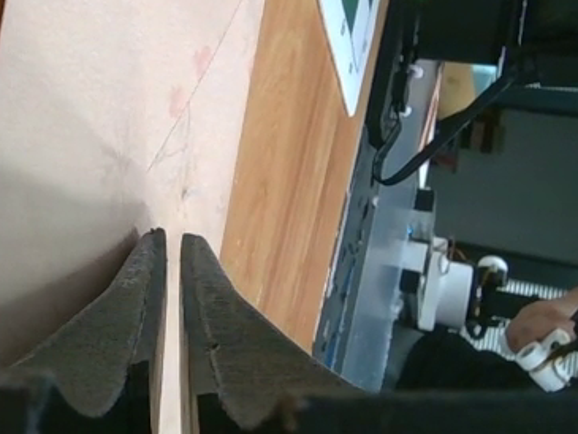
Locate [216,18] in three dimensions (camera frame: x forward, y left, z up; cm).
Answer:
(16.8, 1.8, 5.0)

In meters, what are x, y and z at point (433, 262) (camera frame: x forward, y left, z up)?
(1.166, -0.226, -0.070)

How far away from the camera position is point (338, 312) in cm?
45.7

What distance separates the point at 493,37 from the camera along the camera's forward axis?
461 mm

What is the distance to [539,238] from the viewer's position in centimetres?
451.5

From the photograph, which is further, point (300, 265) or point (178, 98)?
point (300, 265)

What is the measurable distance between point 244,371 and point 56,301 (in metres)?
0.053

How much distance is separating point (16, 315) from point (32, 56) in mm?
42

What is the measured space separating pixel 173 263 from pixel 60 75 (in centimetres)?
7.2

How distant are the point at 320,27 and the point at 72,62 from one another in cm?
18.7

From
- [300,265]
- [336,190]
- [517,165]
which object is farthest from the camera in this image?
[517,165]

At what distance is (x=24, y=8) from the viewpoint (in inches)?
3.72

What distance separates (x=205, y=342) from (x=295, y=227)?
0.696ft

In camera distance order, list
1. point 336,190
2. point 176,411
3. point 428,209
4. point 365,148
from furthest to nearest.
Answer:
point 428,209, point 365,148, point 336,190, point 176,411

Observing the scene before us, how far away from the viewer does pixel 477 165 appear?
4.779 m

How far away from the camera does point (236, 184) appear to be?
0.690 ft

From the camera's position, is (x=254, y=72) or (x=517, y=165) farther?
(x=517, y=165)

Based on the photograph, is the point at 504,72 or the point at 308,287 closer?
the point at 308,287

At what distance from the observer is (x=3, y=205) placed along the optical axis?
0.099m

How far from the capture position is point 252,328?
95 mm

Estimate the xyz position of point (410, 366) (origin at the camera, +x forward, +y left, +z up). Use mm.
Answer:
(1074, -174, -220)

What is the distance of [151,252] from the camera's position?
0.126m

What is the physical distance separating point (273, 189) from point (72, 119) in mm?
145
